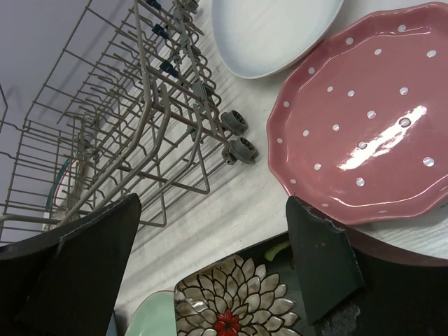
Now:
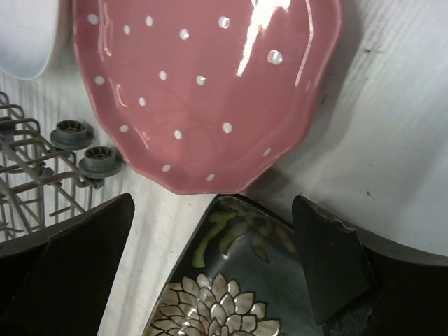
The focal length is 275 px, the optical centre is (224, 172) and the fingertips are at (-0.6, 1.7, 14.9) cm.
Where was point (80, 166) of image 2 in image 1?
[230, 142]
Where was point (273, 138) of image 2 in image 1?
[392, 206]
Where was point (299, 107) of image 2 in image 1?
[429, 197]
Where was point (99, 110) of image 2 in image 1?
[271, 120]
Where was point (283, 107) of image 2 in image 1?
[413, 192]
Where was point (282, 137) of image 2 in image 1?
[401, 208]
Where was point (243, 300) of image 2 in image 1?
[282, 304]
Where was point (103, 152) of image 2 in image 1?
[248, 145]
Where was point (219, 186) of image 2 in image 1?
[330, 212]
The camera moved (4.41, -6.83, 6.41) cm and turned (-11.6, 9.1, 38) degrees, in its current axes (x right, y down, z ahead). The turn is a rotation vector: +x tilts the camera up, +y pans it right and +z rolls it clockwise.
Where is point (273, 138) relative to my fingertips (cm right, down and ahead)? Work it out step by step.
In image 1: (392, 206)
Lens distortion: small
Corrected for the turn = (392, 206) rotated by (11.6, -9.1, -38) degrees = (313, 61)
Parallax in y = 61 − 138 = -77 px
Pixels from centre = 61 − 172 = -111 px
Depth = (focal length × move down − pixels from centre × move ahead) ÷ parallax = (275 × (-6.83) − (-111) × 6.41) ÷ (-77) = (-1878.25 − (-711.51)) ÷ (-77) = -1166.74 ÷ (-77) = 15.2 cm
Right of the camera = (x − centre x) × depth ÷ focal length = (273 − 224) × 15.2 ÷ 275 = 2.7 cm
Down from the camera = (y − centre y) × depth ÷ focal length = (138 − 172) × 15.2 ÷ 275 = -1.9 cm
From the fingertips = (right, down, depth) − fingertips = (2.7, -1.9, 15.2) − (-0.6, 1.7, 14.9) = (3.3, -3.6, 0.3) cm
Is that point where the fingertips would close? no
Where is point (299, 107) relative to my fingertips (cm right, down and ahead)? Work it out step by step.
In image 1: (429, 197)
Lens distortion: small
Corrected for the turn = (429, 197) rotated by (11.6, -9.1, -38) degrees = (335, 33)
Parallax in y = 33 − 107 = -74 px
Pixels from centre = 33 − 172 = -139 px
Depth = (focal length × move down − pixels from centre × move ahead) ÷ parallax = (275 × (-6.83) − (-139) × 6.41) ÷ (-74) = (-1878.25 − (-890.99)) ÷ (-74) = -987.26 ÷ (-74) = 13.3 cm
Right of the camera = (x − centre x) × depth ÷ focal length = (299 − 224) × 13.3 ÷ 275 = 3.6 cm
Down from the camera = (y − centre y) × depth ÷ focal length = (107 − 172) × 13.3 ÷ 275 = -3.1 cm
From the fingertips = (right, down, depth) − fingertips = (3.6, -3.1, 13.3) − (-0.6, 1.7, 14.9) = (4.2, -4.8, -1.6) cm
Is that point where the fingertips would close? no
